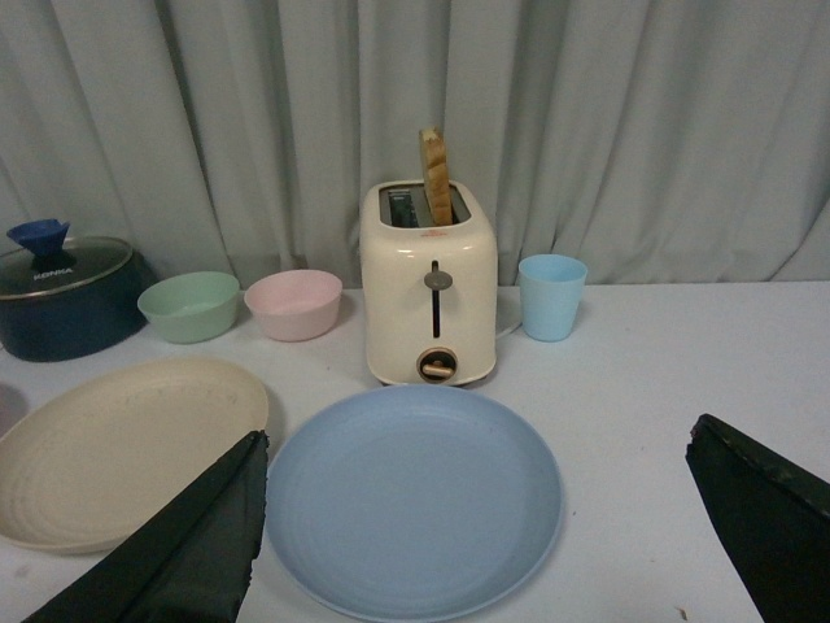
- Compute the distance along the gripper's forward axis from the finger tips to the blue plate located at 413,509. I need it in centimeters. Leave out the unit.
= 19.4
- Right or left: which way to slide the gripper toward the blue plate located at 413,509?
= left
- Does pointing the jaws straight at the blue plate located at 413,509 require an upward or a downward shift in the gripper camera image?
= down
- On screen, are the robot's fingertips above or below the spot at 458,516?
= above
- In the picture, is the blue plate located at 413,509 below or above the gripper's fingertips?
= below
